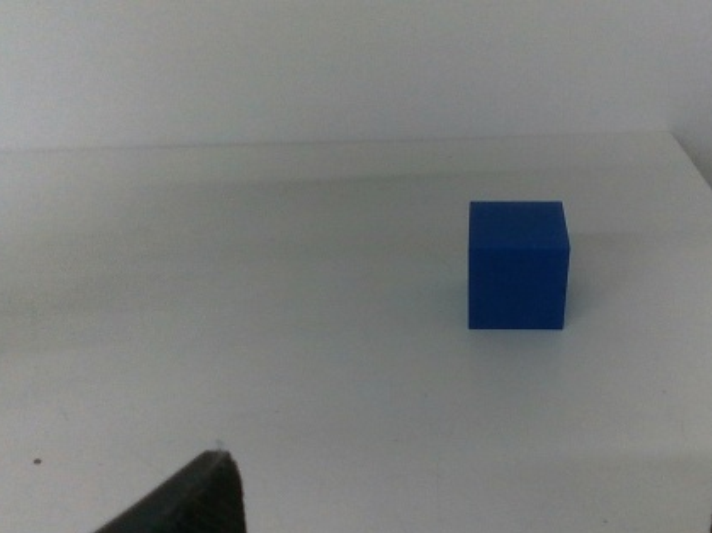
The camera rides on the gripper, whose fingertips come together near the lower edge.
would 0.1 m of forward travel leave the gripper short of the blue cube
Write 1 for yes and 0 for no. 1
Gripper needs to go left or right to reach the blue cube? Right.
